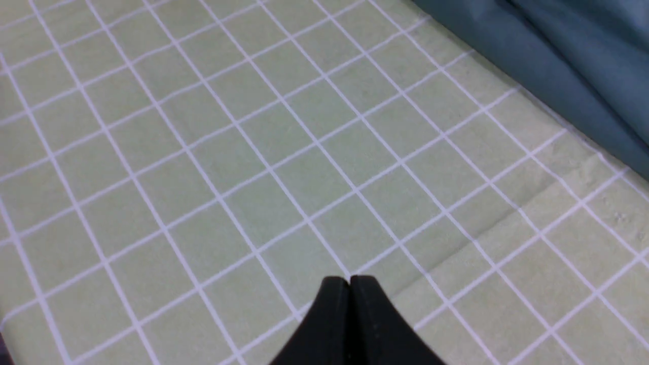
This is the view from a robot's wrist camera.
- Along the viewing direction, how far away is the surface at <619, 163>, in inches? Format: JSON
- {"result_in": 13.3}
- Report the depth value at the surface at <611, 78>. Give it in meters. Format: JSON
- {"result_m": 0.329}
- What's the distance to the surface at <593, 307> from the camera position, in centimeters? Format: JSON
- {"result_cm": 28.9}
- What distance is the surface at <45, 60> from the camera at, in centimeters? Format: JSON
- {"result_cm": 38.9}
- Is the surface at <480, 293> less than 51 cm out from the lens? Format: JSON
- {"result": true}
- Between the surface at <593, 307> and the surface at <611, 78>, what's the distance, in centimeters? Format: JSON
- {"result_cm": 16.2}
